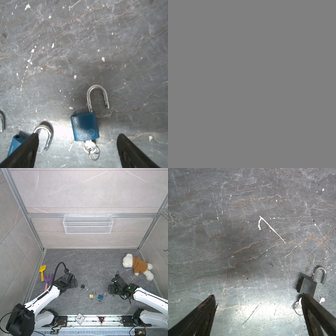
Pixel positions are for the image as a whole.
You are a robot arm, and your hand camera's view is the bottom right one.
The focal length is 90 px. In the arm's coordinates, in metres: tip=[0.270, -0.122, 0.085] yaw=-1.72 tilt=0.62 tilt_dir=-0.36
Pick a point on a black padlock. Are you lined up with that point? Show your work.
Black padlock: at (306, 285)
Spot straight below the gripper: (252, 284)
Error right in the picture ~ 0.096 m
Error up in the picture ~ -0.003 m
Picture right, in the arm's axes = (cos(yaw), sin(yaw)) = (cos(-1.72), sin(-1.72)) = (-0.149, -0.989)
Picture up, in the arm's axes = (-sin(yaw), cos(yaw)) = (0.989, -0.149)
Move = error right * picture right + error up * picture up = 0.096 * (-0.149, -0.989) + (-0.003) * (0.989, -0.149) = (-0.017, -0.094) m
Goal = tip + move = (0.270, -0.122) + (-0.017, -0.094) = (0.253, -0.216) m
Length of the move = sqrt((-0.017)**2 + (-0.094)**2) = 0.096 m
Lined up (within 0.02 m)? 0.096 >= 0.02, so no
